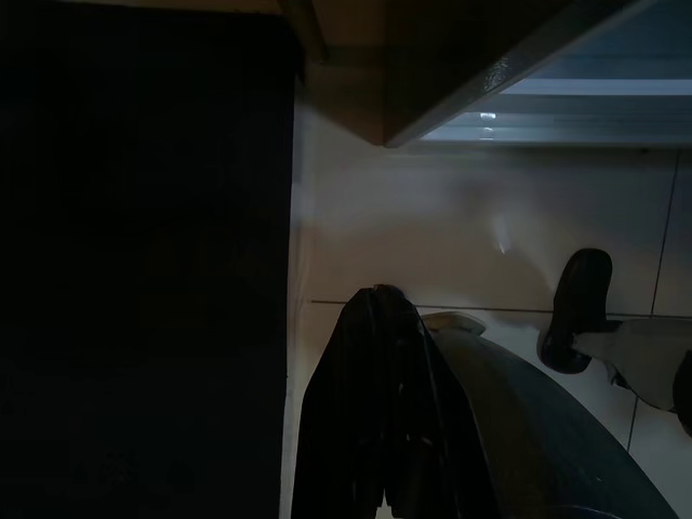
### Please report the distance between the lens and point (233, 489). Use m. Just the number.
0.715

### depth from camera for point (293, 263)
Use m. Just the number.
0.658

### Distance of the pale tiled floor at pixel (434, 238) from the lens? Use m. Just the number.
0.653

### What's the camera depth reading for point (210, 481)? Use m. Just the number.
0.714

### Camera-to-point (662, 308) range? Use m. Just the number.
0.671

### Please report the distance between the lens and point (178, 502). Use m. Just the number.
0.722

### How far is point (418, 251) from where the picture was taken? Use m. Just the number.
0.656

